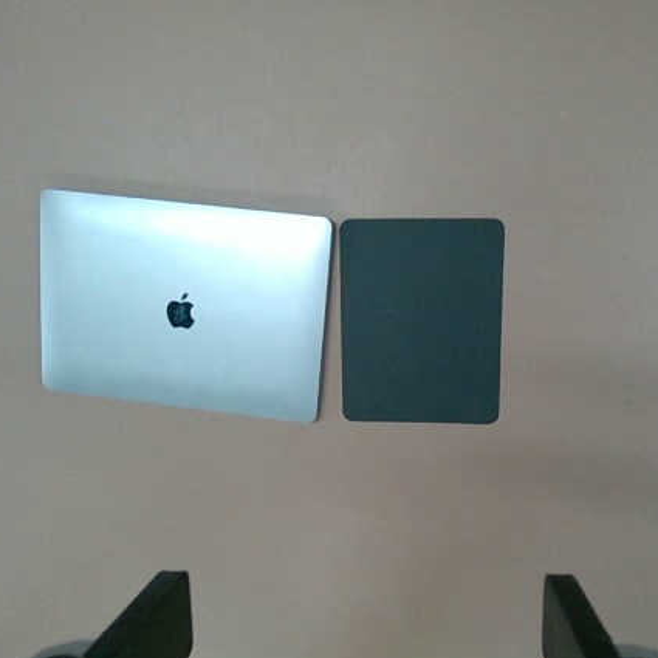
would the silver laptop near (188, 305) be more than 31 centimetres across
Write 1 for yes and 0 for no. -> 0
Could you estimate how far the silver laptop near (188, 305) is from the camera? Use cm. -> It's 61.6 centimetres away.
